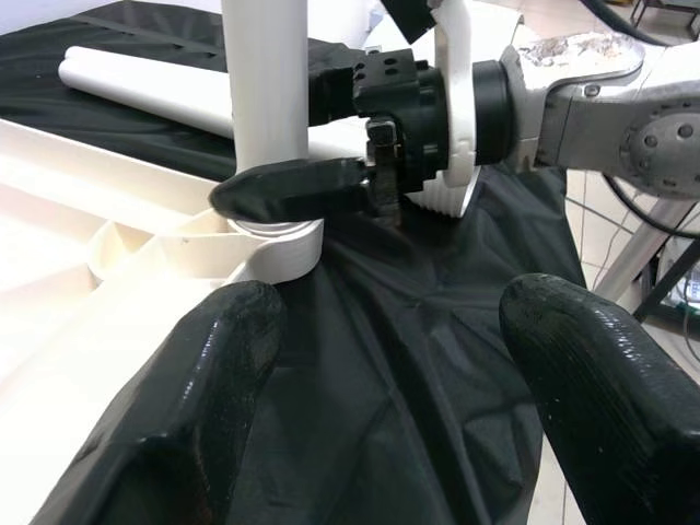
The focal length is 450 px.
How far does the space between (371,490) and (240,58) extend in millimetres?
185

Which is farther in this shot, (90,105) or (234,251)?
(90,105)

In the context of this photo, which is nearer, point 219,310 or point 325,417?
point 219,310

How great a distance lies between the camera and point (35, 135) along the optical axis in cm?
26.9

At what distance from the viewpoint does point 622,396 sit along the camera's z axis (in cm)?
6.1

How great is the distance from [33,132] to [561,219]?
1.128 feet

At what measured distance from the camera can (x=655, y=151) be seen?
0.177 meters

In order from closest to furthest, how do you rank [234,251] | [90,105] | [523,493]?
[523,493] < [234,251] < [90,105]

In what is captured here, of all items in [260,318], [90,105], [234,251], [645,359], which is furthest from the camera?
[90,105]

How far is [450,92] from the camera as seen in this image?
175 millimetres

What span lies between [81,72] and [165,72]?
6.7 centimetres

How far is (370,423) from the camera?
0.185 m

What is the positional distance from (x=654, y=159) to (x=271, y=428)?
0.186 m

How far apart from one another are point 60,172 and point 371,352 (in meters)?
0.220

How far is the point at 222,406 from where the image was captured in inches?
2.61

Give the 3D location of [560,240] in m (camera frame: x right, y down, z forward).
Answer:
(0.135, -0.015, 0.297)

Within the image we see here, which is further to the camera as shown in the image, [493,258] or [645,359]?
[493,258]

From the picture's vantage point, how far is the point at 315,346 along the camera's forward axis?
211 millimetres

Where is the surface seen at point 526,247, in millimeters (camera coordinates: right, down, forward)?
(108, -9, 286)

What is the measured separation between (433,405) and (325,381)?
4.8 centimetres

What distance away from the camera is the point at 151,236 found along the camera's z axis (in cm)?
21.9

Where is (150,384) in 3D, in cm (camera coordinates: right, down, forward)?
(-2.8, 1.7, 6.1)

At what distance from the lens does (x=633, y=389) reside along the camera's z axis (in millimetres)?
61
